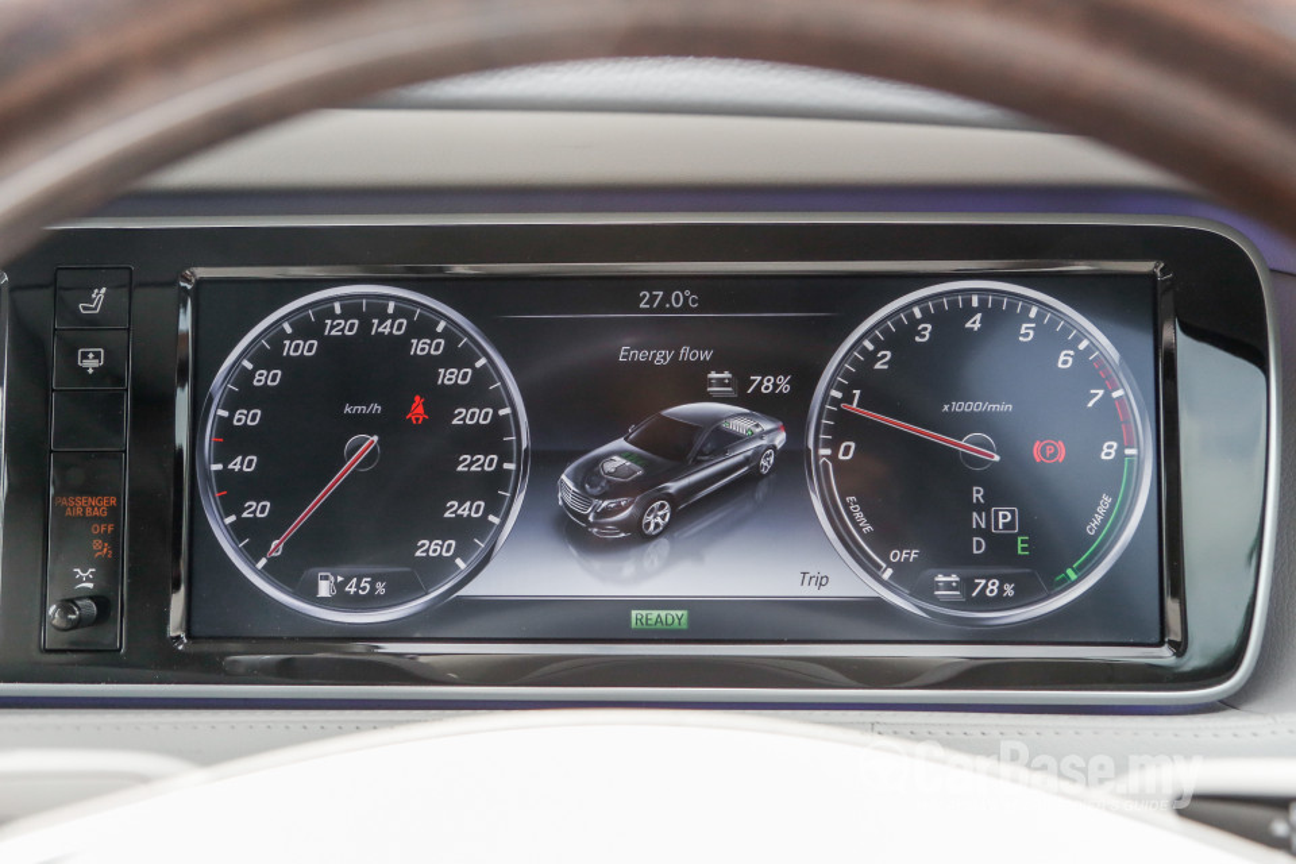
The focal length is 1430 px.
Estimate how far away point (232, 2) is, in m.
0.214
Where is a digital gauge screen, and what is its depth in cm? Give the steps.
Location: (679, 458)
Edges: (193, 458), (1158, 458)
Apparent size = 1158 - 193 = 965 px
True size ≈ 29.2 cm
Depth = focal length × true size / apparent size = 1430 × 29.2 / 965 = 43.3 cm
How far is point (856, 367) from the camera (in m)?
0.434
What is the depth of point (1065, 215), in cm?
42.7
